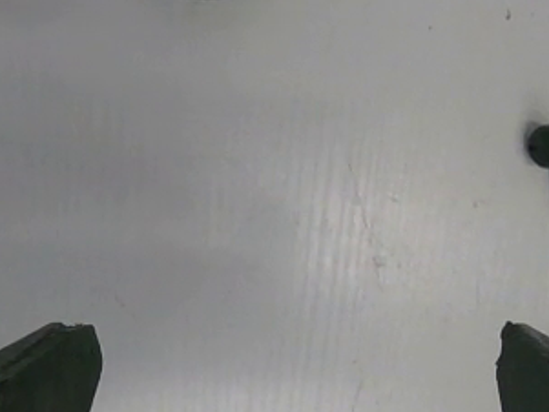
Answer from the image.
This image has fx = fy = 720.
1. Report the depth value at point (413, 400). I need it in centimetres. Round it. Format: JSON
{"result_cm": 26}
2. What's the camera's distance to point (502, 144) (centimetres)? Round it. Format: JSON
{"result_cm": 26}
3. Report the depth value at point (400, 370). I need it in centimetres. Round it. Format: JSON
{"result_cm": 26}
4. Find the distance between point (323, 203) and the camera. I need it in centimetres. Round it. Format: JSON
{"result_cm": 25}
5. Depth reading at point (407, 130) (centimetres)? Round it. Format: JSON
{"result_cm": 25}
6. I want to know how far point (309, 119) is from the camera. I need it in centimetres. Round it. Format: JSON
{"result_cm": 24}
